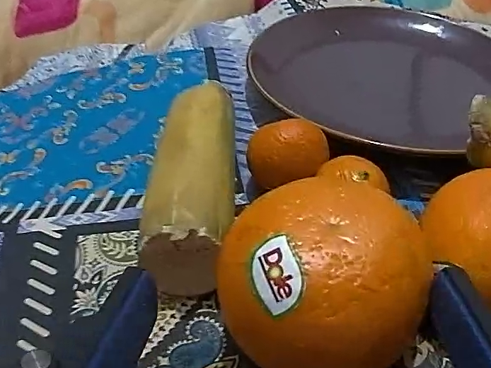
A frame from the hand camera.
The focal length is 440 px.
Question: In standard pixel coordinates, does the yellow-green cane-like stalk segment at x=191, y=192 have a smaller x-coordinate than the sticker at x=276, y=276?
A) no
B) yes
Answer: B

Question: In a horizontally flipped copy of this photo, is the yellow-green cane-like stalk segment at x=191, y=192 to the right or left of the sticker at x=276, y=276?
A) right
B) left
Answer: A

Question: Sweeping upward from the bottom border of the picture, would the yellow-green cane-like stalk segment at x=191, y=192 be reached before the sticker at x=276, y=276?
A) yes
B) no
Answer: B

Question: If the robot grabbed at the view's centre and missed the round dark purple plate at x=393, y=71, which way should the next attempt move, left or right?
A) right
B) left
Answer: A

